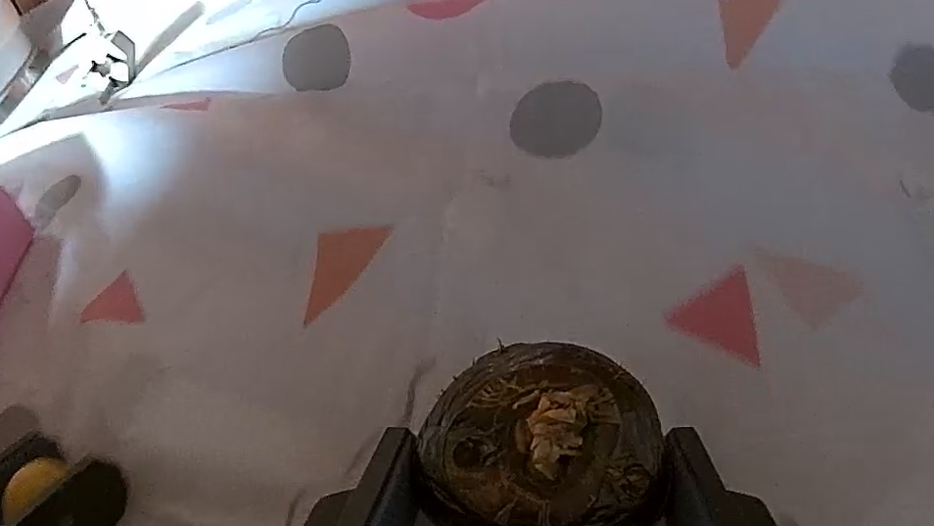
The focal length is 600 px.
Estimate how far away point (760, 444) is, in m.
0.12
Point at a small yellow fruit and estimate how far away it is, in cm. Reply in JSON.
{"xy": [37, 478], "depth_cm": 11.0}
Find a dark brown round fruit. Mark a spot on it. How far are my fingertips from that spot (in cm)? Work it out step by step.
Where the fingertips would meet: pixel (543, 445), depth ≈ 12.9 cm
Dark brown round fruit: pixel (542, 452), depth ≈ 10.3 cm
Ahead = object depth - fingertip depth = 10.3 - 12.9 = -2.6 cm
Right of the fingertips ≈ 0.0 cm
Down from the fingertips ≈ -0.6 cm
Total distance = √(ahead² + right² + down²) = √((-2.6)² + 0.0² + (-0.6)²) = 2.7 cm
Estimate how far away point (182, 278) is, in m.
0.17
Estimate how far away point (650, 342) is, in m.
0.14
